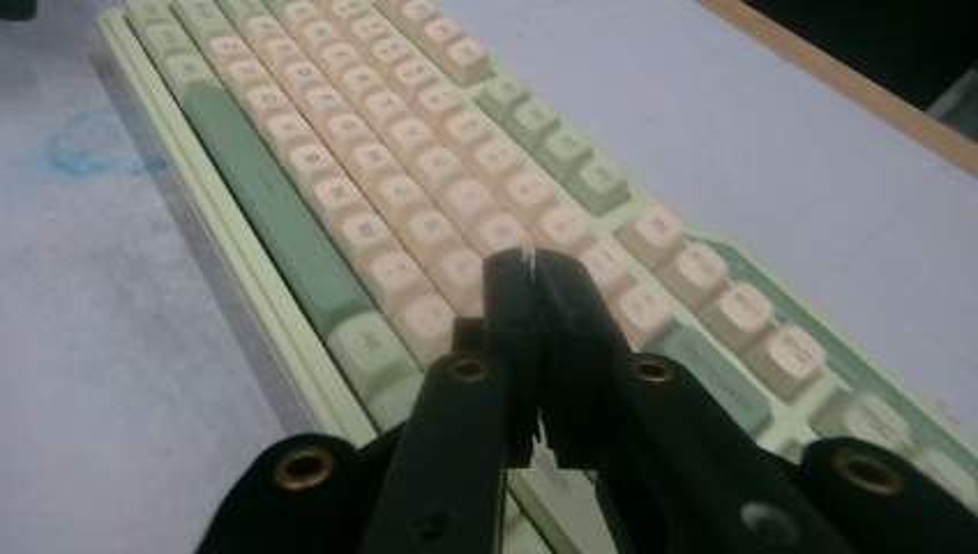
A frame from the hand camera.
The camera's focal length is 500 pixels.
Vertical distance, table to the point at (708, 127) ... 0.0 cm
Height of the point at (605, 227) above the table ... 2.9 cm
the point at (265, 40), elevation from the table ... 2.9 cm
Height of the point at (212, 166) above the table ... 2.1 cm
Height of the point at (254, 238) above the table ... 2.1 cm
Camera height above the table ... 15.6 cm
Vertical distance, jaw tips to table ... 6.4 cm
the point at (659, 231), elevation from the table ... 3.8 cm
